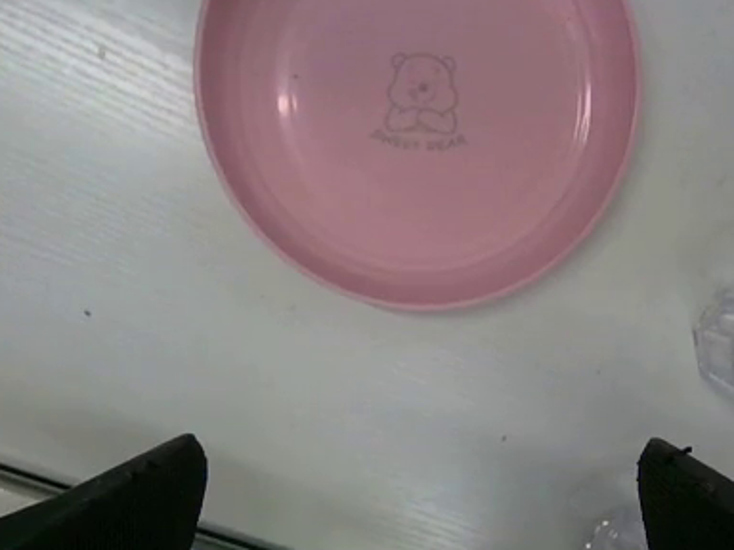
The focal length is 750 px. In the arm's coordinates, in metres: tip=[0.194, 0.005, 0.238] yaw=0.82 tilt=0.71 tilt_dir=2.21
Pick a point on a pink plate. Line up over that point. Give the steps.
Pink plate: at (417, 94)
Where the gripper would land: (370, 313)
Offset right in the image ≈ 0.024 m
Offset up in the image ≈ 0.103 m
Image right, in the arm's axes = (cos(yaw), sin(yaw)) = (cos(0.82), sin(0.82)) = (0.682, 0.731)
Image up, in the arm's axes = (-sin(yaw), cos(yaw)) = (-0.731, 0.682)
Move = offset right * image right + offset up * image up = 0.024 * (0.682, 0.731) + 0.103 * (-0.731, 0.682) = (-0.059, 0.088) m
Goal = tip + move = (0.194, 0.005) + (-0.059, 0.088) = (0.135, 0.093) m
Length of the move = sqrt((-0.059)^2 + 0.088^2) = 0.106 m
Lined up to begin with (within 0.02 m)? 0.106 >= 0.02, so no
